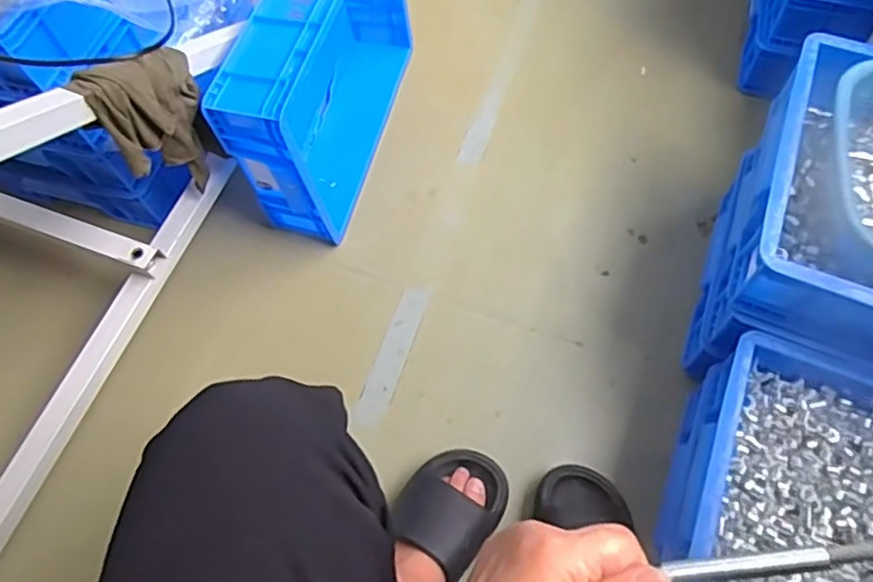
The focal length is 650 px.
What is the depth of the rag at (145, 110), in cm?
74.1
